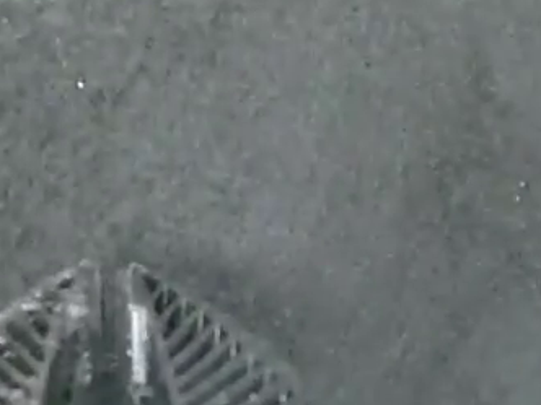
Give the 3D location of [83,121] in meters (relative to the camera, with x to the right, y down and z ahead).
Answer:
(-0.034, -0.015, 0.133)

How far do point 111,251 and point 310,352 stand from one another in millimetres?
44

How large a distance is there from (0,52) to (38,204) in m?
0.028

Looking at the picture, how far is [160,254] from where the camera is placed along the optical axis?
0.454 ft

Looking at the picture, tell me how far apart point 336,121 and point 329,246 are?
0.082ft

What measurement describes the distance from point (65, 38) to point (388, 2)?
0.066 meters

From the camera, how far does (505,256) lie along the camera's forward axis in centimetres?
16.2

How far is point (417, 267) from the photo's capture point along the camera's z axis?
15.6 centimetres

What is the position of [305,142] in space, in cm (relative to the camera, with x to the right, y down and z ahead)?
(0.7, -1.2, 14.8)

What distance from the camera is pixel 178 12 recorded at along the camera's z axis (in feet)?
0.459

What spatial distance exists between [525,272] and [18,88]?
110 mm

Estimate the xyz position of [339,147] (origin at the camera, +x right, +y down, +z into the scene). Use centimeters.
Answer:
(1.4, -1.1, 15.0)

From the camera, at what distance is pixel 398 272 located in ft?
0.506

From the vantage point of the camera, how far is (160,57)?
13.8 cm

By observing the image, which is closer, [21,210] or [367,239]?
[21,210]

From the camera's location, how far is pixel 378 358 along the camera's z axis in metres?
0.152

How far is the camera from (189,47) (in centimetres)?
14.1

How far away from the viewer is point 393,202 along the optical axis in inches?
6.07

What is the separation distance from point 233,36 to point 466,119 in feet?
0.172

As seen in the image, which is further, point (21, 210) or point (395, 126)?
point (395, 126)

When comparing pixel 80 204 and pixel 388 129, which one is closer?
pixel 80 204
